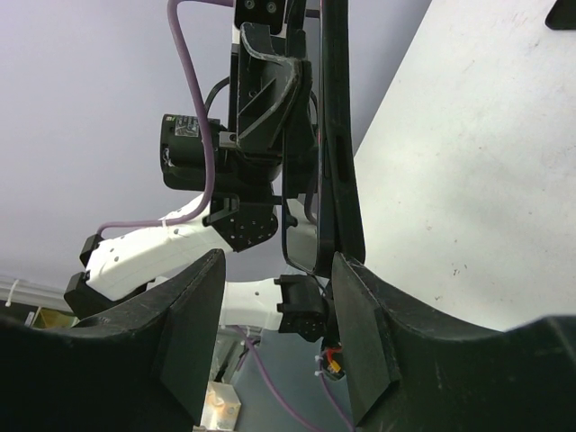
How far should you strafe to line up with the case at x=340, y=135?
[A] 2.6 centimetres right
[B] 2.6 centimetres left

A

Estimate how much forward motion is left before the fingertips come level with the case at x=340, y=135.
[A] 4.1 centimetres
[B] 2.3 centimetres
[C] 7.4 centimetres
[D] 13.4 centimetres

A

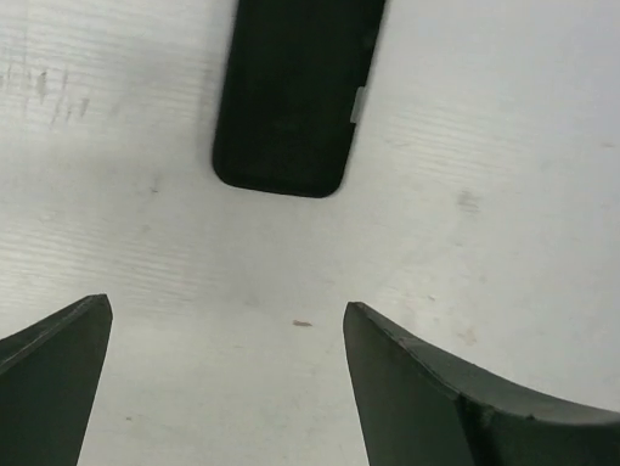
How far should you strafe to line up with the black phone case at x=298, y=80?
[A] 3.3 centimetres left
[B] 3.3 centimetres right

B

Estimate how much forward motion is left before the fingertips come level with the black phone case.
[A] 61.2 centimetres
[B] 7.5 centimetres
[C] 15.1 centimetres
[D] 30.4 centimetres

C

